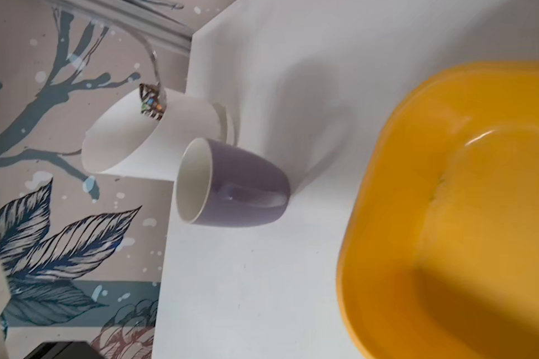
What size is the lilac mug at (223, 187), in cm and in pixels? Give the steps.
True size ≈ 11.9 cm
Endpoints: (176, 175), (287, 204)
Apparent size = √((287 - 176)² + (204 - 175)²) = 115 px
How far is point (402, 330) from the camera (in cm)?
24.3
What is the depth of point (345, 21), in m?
0.35
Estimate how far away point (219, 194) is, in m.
0.34
